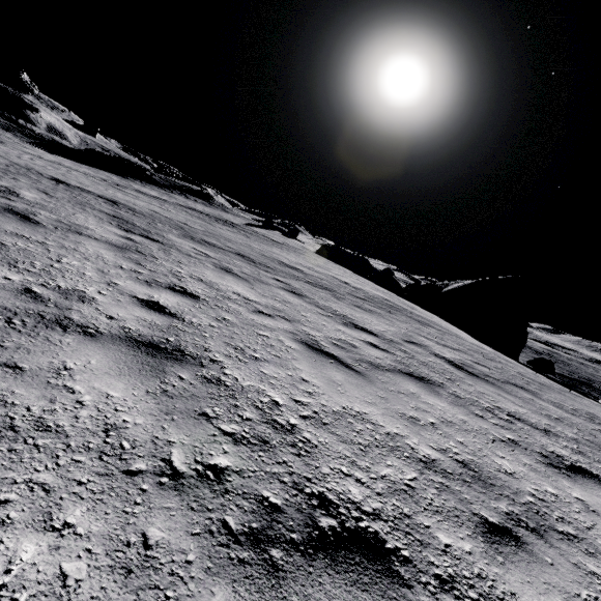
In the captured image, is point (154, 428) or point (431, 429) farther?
point (431, 429)

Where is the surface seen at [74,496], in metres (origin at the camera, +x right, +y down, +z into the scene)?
(-1.03, 0.89, 1.48)

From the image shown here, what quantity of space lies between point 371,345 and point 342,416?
10.9 ft

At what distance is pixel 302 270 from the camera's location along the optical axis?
14414 mm

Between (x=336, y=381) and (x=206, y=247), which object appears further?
(x=206, y=247)

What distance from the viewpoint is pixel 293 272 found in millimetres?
13006

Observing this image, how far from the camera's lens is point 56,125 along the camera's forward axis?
50788 millimetres

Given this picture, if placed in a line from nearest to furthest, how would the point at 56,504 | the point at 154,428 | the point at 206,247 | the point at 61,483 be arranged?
the point at 56,504 < the point at 61,483 < the point at 154,428 < the point at 206,247

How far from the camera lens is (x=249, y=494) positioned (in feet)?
6.16

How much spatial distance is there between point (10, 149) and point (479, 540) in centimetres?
2527

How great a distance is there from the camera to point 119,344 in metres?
2.88

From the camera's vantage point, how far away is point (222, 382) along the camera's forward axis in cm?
294

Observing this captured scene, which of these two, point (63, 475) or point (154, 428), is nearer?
point (63, 475)

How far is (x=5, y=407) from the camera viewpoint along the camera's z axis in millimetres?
1784

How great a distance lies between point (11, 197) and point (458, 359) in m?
10.7

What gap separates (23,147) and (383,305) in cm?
2786

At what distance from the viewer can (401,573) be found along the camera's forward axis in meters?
1.78

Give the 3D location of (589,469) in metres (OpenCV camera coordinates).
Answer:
(3.72, 2.19, 4.37)

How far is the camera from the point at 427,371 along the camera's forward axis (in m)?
6.09

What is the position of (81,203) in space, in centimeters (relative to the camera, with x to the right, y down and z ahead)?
(-638, -281, 949)

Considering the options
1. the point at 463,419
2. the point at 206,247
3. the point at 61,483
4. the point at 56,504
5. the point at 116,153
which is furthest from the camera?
the point at 116,153

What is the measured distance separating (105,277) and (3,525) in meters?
3.64

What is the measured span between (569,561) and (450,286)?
31.9 m
